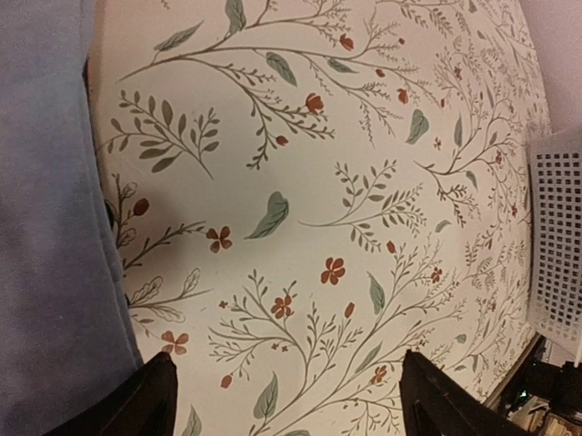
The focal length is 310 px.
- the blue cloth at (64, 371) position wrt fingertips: Left: 8.5 centimetres / down: 0.3 centimetres / back: 1.1 centimetres
